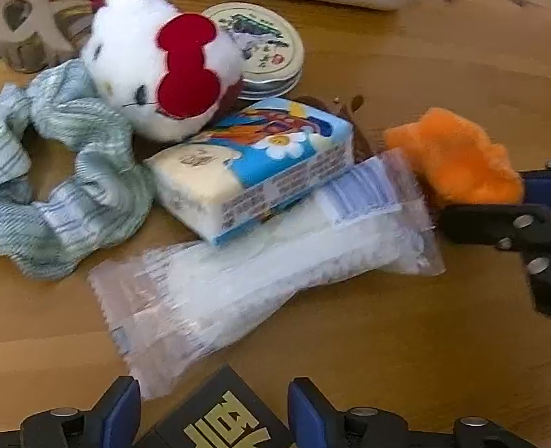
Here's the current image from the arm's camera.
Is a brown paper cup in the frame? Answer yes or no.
no
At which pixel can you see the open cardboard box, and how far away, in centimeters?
I don't see an open cardboard box.
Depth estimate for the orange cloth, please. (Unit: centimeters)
19.0 cm
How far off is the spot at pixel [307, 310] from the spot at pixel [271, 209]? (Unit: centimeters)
4.6 cm
